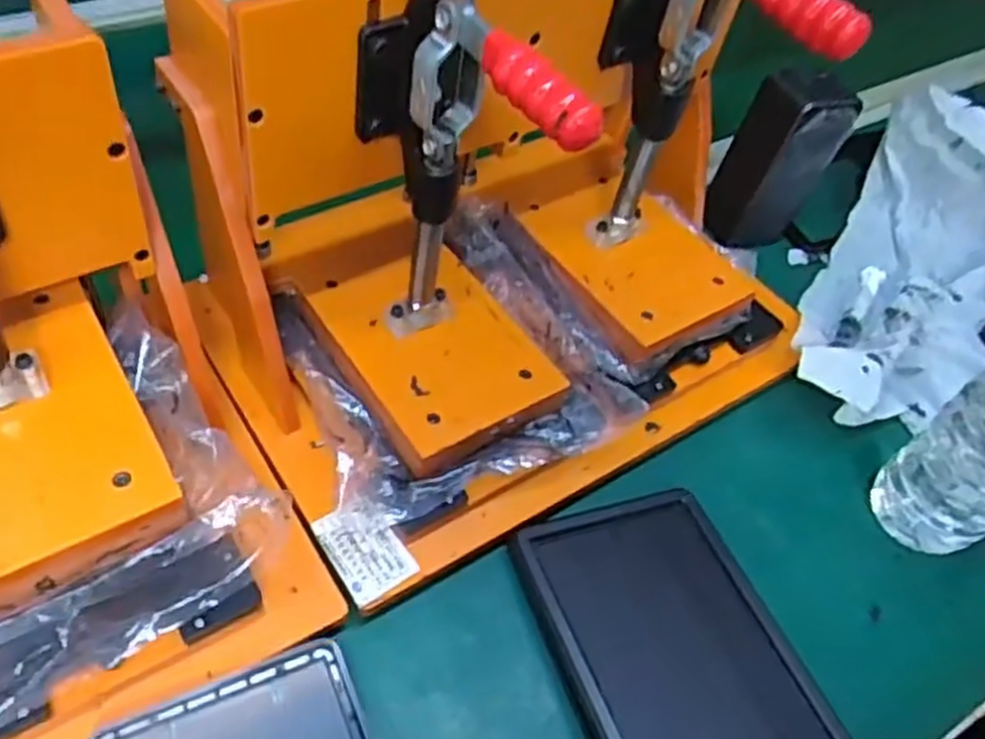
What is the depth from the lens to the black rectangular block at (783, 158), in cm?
59.5
